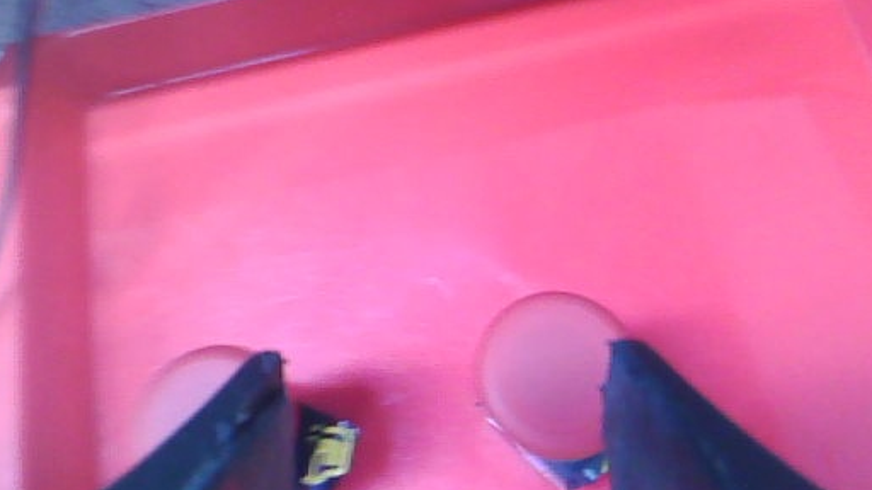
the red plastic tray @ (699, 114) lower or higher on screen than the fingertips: Higher.
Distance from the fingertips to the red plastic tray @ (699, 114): 21 centimeters.
